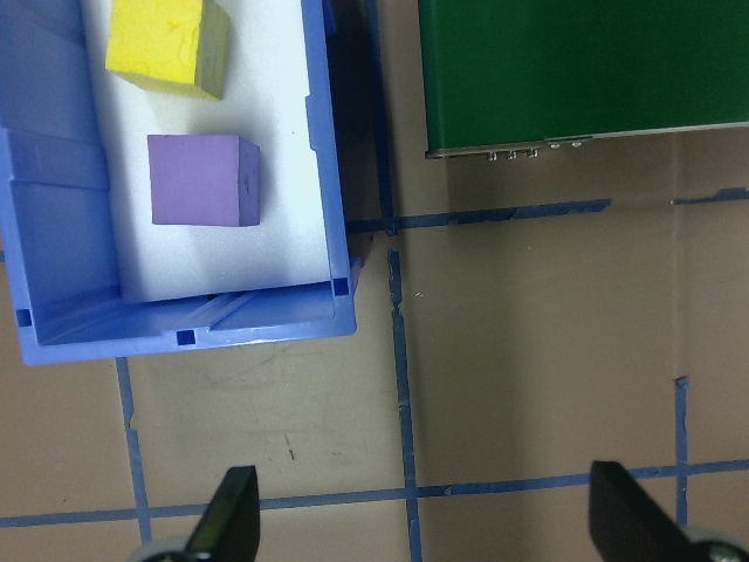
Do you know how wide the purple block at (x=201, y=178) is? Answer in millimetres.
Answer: 79 mm
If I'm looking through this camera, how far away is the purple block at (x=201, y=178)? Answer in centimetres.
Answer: 35.6 cm
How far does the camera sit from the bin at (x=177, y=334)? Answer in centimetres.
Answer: 32.2 cm
